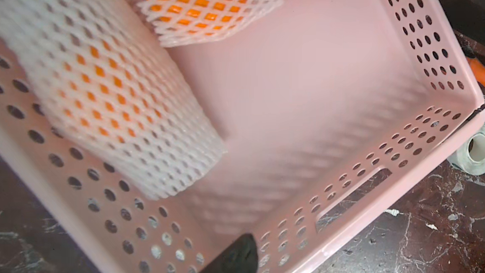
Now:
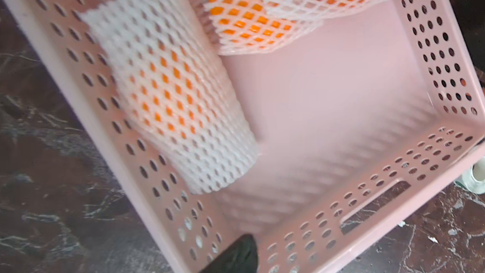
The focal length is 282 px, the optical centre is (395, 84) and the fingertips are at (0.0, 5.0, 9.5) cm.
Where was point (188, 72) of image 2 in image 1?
[114, 69]
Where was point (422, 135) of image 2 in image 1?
[410, 117]
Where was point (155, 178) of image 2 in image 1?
[95, 187]
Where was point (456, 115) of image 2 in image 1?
[444, 92]
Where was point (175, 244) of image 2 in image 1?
[115, 258]
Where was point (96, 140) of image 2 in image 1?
[4, 154]
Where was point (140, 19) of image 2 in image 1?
[44, 12]
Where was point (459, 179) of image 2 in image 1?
[454, 161]
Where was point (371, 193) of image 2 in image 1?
[351, 184]
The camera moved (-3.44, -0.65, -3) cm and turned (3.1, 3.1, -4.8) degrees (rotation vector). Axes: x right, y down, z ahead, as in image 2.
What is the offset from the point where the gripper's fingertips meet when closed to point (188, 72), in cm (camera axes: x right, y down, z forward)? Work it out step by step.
Match in image 1: (114, 69)
Lens distortion: small
Corrected for the turn = (114, 69) rotated by (-3.1, -3.1, 4.8) degrees = (85, 58)
Parallax in x = 85 - 188 = -103 px
Pixels from centre = 85 - 395 = -310 px
Depth = (focal length * move right - pixels from centre * move ahead) / parallax = (282 * (-3.44) - (-310) * (-3)) / (-103) = (-970.08 - 930) / (-103) = -1900.08 / (-103) = 18.4 cm
Right of the camera = (x - centre x) * depth / focal length = (188 - 395) * 18.4 / 282 = -13.5 cm
Down from the camera = (y - centre y) * depth / focal length = (72 - 84) * 18.4 / 282 = -0.8 cm
Offset = (right, down, depth) - fingertips = (-13.5, -0.8, 18.4) - (0.0, 5.0, 9.5) = (-13.5, -5.8, 8.9) cm
Between the fingers? no
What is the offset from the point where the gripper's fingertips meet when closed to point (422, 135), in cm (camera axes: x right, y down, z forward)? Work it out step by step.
Match in image 1: (410, 117)
Lens distortion: small
Corrected for the turn = (410, 117) rotated by (-3.1, -3.1, 4.8) degrees = (391, 133)
Parallax in x = 391 - 422 = -31 px
Pixels from centre = 391 - 395 = -4 px
Depth = (focal length * move right - pixels from centre * move ahead) / parallax = (282 * (-3.44) - (-4) * (-3)) / (-31) = (-970.08 - 12) / (-31) = -982.08 / (-31) = 31.7 cm
Right of the camera ≈ 3.0 cm
Down from the camera ≈ 5.3 cm
Offset = (right, down, depth) - fingertips = (3.0, 5.3, 31.7) - (0.0, 5.0, 9.5) = (3.0, 0.3, 22.2) cm
Between the fingers? no
